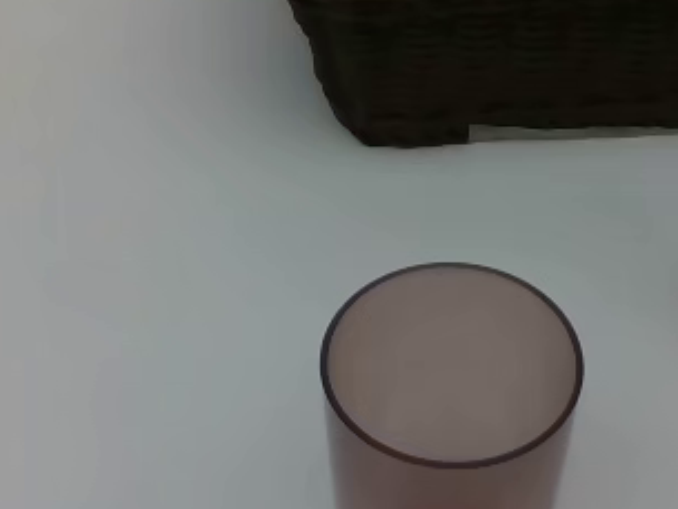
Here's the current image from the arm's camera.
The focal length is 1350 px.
Q1. Out of pixel (401, 347) and pixel (145, 405), which is closer in?
Options: pixel (401, 347) | pixel (145, 405)
A1. pixel (401, 347)

Q2. Tell me the distance between the camera and pixel (156, 372).
Options: 315 mm | 209 mm | 476 mm | 719 mm
A2. 476 mm

Q3. Using depth, how far is pixel (236, 407) from pixel (590, 414)?
Options: 16 mm | 122 mm | 31 mm | 61 mm
A3. 122 mm

Q4. Could you estimate how far pixel (490, 192) is from the camera?
Options: 536 mm | 1019 mm
A4. 536 mm

Q5. What's the z-distance of pixel (590, 414) from the camera?
Options: 671 mm | 217 mm | 461 mm | 316 mm
A5. 461 mm

Q6. camera to pixel (21, 467) distance pls
Options: 882 mm | 449 mm | 1731 mm
A6. 449 mm

Q7. Give me the range from the camera to pixel (236, 407).
Options: 1553 mm | 465 mm | 695 mm | 1039 mm
A7. 465 mm

